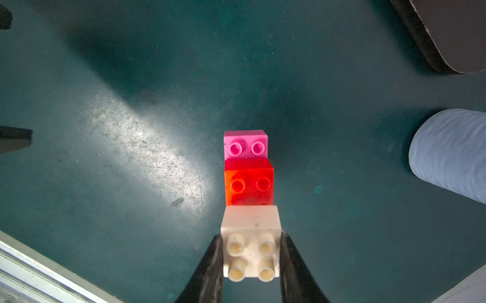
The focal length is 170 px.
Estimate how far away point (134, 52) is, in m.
0.19
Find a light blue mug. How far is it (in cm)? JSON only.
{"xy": [447, 152], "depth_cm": 20.4}
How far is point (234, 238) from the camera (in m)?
0.09
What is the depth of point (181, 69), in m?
0.20
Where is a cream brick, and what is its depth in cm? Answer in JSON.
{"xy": [251, 231], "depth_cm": 8.7}
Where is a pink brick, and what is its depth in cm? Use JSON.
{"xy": [246, 144], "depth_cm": 12.3}
